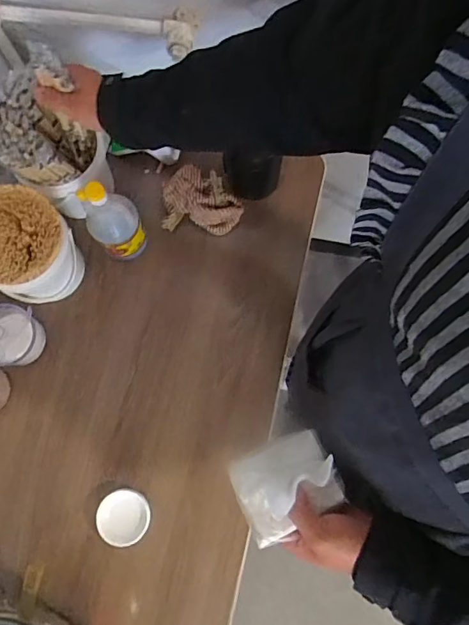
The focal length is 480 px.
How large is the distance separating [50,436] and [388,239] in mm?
746

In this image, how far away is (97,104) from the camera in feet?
2.02

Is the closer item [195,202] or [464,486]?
[464,486]

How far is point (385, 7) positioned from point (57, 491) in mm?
857

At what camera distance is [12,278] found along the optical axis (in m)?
0.73

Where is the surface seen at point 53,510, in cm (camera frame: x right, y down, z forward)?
(-32.2, 35.1, 84.6)

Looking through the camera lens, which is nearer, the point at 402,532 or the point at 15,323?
the point at 402,532

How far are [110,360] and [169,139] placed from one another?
449 millimetres

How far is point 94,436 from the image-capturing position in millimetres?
868

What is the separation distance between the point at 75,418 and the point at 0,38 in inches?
26.68

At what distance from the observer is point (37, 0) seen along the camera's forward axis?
0.76m

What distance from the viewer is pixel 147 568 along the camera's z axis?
807mm

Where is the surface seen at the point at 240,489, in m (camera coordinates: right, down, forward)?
(0.006, 0.179, 0.480)

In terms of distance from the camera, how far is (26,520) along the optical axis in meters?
0.84

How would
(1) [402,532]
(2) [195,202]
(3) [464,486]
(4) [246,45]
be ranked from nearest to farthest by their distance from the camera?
(3) [464,486], (1) [402,532], (4) [246,45], (2) [195,202]

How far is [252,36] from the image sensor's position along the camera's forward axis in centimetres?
48.6

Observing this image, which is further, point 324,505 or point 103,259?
point 103,259

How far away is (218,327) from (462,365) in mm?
653

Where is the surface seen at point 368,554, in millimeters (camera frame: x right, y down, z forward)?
(124, 225, 442)

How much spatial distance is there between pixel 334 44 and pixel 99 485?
0.78 m

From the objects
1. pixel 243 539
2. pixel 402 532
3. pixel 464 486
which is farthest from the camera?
pixel 243 539

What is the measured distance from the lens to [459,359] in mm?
272

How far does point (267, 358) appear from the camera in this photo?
0.90 metres
